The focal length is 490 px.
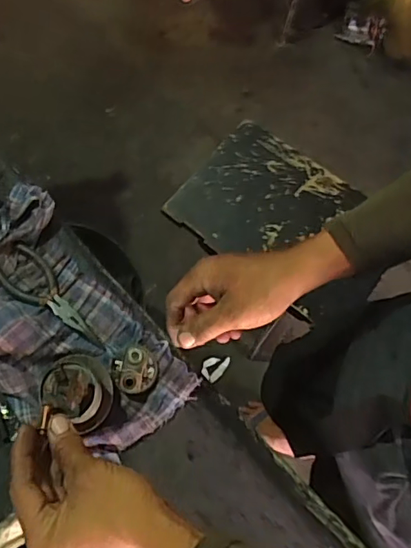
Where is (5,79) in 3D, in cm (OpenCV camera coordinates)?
(-71.1, -69.3, 159.7)

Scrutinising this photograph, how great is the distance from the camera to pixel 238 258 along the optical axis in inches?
18.11

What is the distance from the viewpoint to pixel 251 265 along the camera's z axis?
453 mm

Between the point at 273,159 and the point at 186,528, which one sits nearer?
the point at 186,528

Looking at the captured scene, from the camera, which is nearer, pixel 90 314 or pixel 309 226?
pixel 90 314

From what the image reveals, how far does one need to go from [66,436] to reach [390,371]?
29.4 centimetres

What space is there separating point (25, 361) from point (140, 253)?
101.7cm

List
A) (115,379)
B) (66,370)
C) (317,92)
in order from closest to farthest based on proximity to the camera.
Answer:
(66,370)
(115,379)
(317,92)

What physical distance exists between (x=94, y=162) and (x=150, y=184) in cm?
31.0

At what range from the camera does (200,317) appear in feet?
1.527

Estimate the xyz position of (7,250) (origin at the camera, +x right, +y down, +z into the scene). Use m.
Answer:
(-0.230, -0.030, 0.547)

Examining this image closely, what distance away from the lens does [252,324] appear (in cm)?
45.8

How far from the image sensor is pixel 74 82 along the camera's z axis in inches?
65.34

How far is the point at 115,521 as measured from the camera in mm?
362

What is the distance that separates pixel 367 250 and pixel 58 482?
323mm

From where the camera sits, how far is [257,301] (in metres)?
0.447

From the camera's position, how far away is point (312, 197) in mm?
978

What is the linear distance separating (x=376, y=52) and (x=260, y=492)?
1.652 m

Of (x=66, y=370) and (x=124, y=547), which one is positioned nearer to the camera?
(x=124, y=547)

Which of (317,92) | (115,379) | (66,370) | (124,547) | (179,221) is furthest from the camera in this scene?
(317,92)

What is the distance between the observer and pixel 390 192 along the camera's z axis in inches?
17.48

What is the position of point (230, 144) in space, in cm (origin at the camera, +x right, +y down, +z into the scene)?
(4.9, -27.3, 100.9)

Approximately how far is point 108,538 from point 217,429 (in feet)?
0.615
